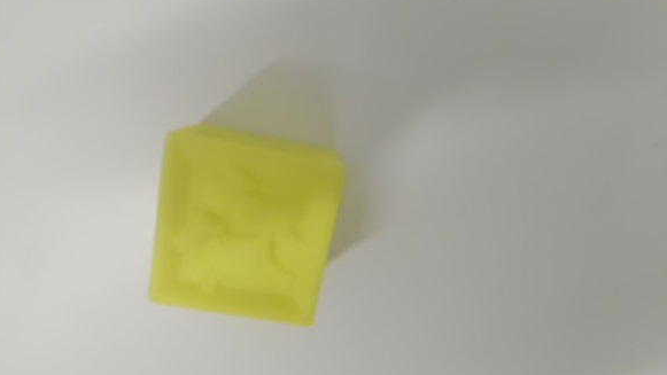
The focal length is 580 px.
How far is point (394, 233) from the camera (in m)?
0.231
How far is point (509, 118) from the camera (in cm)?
21.8
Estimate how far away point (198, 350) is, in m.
0.245
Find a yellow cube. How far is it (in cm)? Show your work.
Position in the image: (249, 200)
Opposite edges: (158, 209), (330, 237)
Size in pixels = sqrt((330 - 158)^2 + (237 - 209)^2) = 174 px
Actual size ≈ 5.3 cm
Depth = focal length * actual size / size in pixels = 580 * 5.3 / 174 = 17.7 cm
